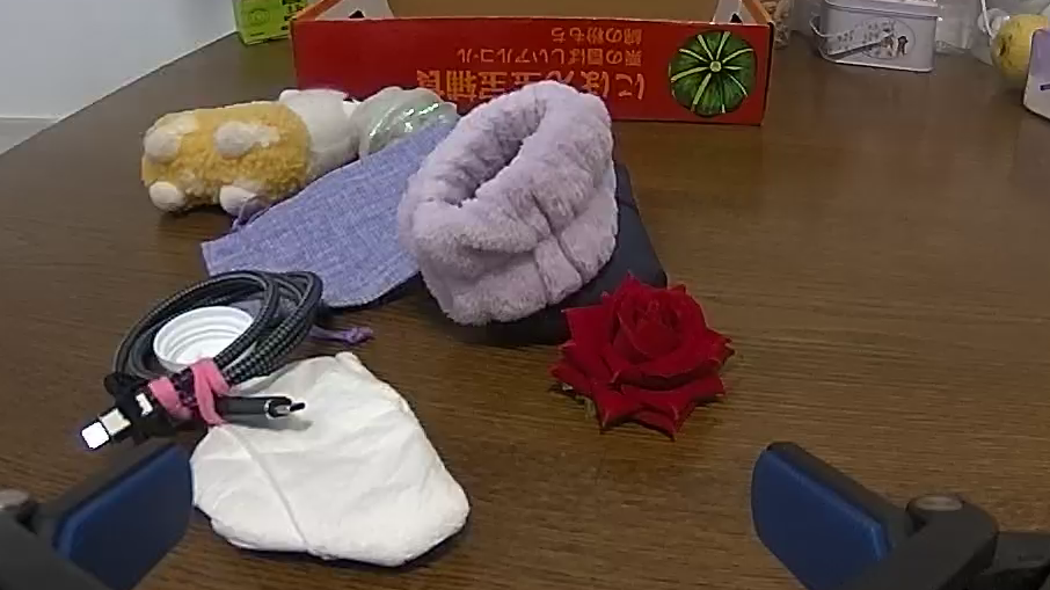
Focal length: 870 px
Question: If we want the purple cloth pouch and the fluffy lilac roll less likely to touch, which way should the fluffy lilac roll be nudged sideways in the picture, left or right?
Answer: right

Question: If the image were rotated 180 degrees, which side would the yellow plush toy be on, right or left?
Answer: right

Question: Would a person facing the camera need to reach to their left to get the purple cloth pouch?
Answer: no

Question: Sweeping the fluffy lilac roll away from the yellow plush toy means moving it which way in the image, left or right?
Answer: right

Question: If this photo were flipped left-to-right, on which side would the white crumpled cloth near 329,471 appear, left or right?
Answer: right

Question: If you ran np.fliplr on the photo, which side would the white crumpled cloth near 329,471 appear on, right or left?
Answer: right

